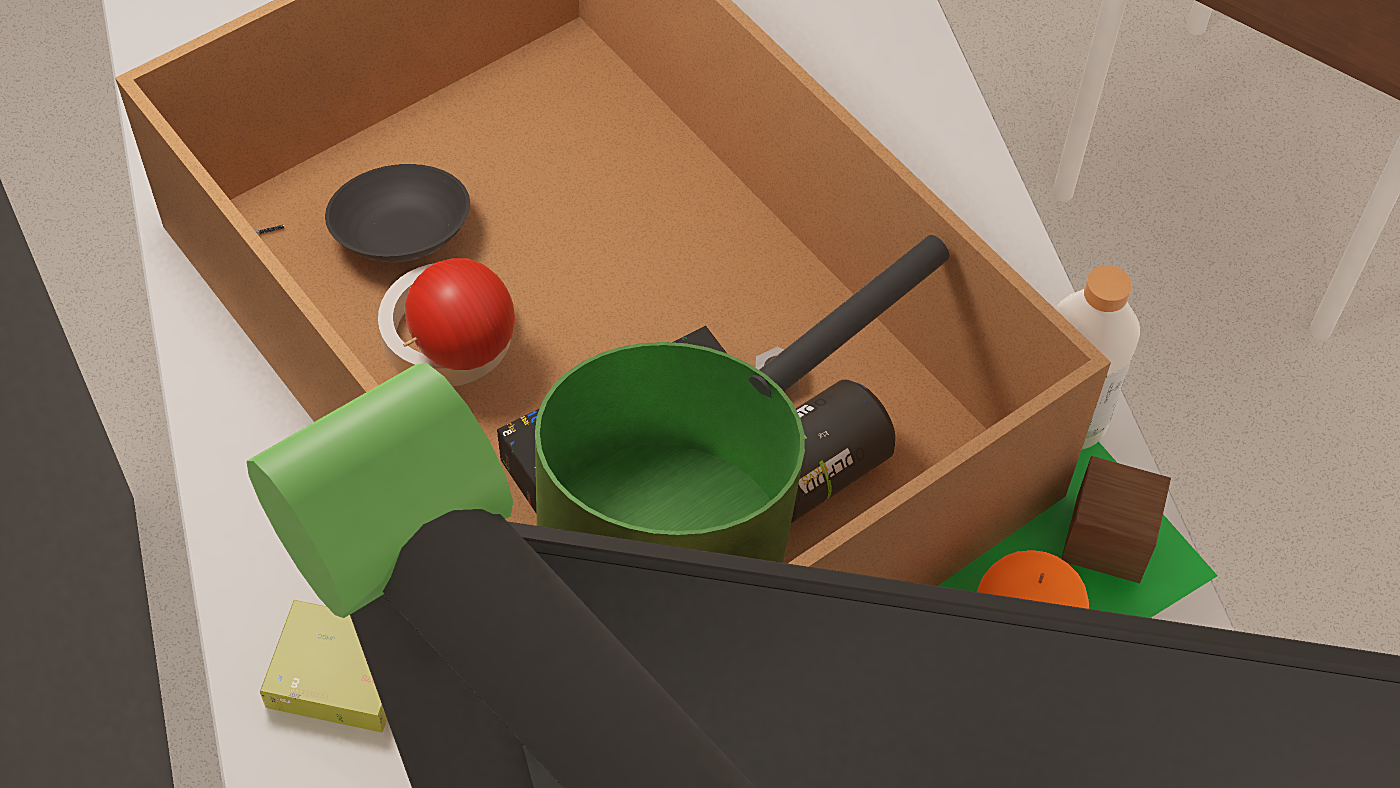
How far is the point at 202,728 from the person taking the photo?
2227 millimetres

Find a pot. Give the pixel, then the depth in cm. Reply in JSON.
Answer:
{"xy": [694, 433], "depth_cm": 136.7}

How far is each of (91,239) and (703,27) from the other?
53.23 inches

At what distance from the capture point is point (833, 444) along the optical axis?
138.5 centimetres

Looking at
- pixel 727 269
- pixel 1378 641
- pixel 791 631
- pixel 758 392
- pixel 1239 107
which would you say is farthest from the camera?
pixel 1239 107

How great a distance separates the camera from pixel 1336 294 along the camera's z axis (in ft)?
8.133

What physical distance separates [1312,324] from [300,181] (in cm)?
146.4

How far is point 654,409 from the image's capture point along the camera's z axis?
4.446 ft

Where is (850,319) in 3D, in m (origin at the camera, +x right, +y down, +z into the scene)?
(0.100, -0.050, 1.330)

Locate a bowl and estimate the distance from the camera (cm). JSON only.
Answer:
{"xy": [398, 212], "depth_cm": 156.4}

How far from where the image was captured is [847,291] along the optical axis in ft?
5.038

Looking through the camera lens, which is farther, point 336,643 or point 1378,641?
point 1378,641

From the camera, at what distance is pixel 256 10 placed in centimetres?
145.7

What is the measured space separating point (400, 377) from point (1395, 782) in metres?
0.488

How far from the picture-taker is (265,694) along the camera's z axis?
1.317 meters

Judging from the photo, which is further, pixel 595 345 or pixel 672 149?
pixel 672 149

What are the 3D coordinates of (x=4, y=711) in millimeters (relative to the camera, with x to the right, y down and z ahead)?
(-484, 221, 1394)

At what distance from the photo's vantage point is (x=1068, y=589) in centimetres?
132.4

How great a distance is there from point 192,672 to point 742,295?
1029mm
